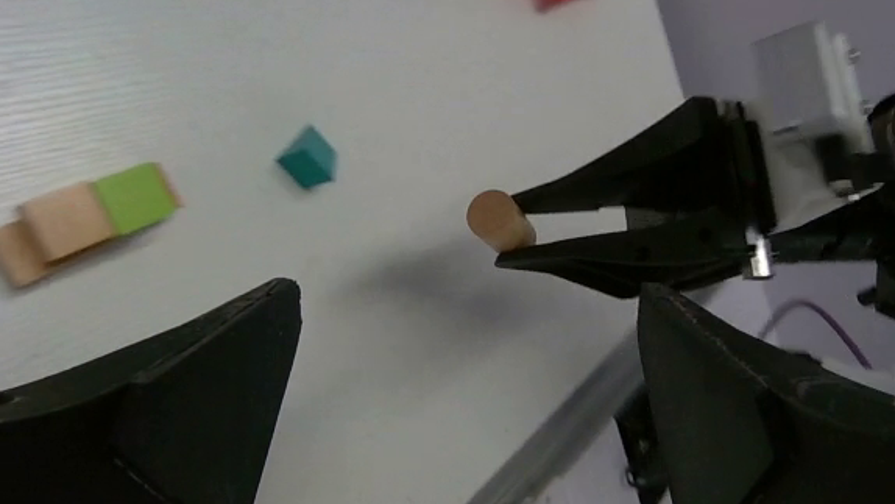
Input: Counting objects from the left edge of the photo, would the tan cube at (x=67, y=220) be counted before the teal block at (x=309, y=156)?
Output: Yes
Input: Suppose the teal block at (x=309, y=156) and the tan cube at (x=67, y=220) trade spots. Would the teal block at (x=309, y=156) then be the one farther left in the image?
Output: Yes
